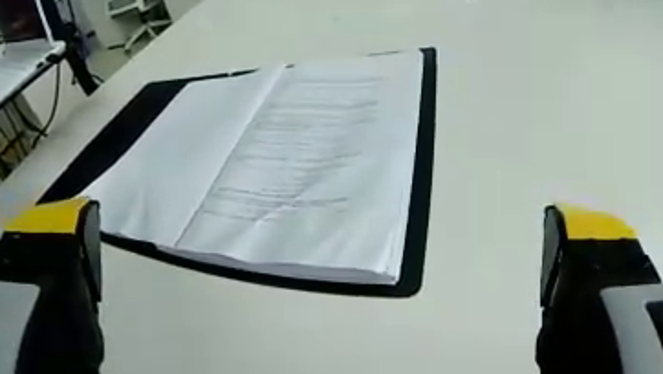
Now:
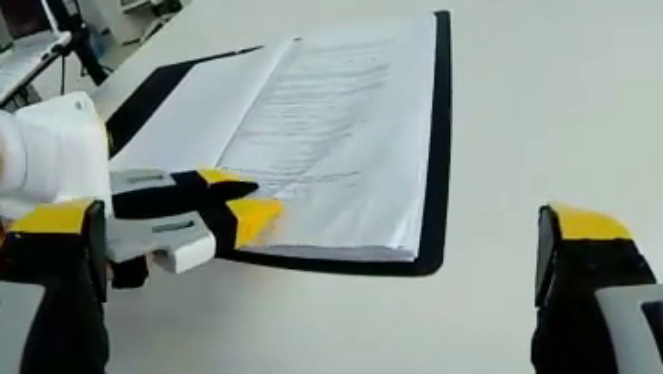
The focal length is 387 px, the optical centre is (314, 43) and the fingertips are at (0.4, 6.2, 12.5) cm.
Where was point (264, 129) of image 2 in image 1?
[257, 153]
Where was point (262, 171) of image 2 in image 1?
[255, 192]
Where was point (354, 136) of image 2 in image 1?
[343, 166]
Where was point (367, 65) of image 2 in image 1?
[356, 99]
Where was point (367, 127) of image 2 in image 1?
[355, 158]
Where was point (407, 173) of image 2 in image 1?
[391, 203]
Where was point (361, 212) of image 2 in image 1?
[348, 237]
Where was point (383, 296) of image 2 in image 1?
[369, 314]
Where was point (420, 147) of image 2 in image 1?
[404, 179]
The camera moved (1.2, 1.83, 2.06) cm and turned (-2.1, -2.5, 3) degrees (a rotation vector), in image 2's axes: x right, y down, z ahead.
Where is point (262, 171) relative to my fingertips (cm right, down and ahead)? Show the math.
Match in image 1: (255, 192)
Lens distortion: small
Without the rotation = (255, 192) rotated by (2.1, 2.5, -3) degrees = (280, 178)
Disparity in x = 280 - 262 = 18 px
Pixels from centre = 280 - 314 = -34 px
Depth = (focal length * move right - pixels from centre * move ahead) / disparity = (387 * 1.2 - (-34) * 2.06) / 18 = (464.4 - (-70.04)) / 18 = 534.44 / 18 = 29.7 cm
Right of the camera: about -4.1 cm
Down from the camera: about 10.3 cm
From the fingertips = (right, down, depth) - fingertips = (-4.1, 10.3, 29.7) - (0.4, 6.2, 12.5) = (-4.5, 4.1, 17.2) cm
If I closed now, would that point be between the fingertips? no
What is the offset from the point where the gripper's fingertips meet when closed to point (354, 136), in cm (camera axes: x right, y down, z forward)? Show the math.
Match in image 1: (343, 166)
Lens distortion: too large to triangulate
Depth by eye: about 30.0 cm
Right of the camera: about 3.2 cm
Down from the camera: about 7.4 cm
From the fingertips = (right, down, depth) - fingertips = (3.2, 7.4, 30.0) - (0.4, 6.2, 12.5) = (2.8, 1.2, 17.5) cm
If I closed now, would that point be between the fingertips? no
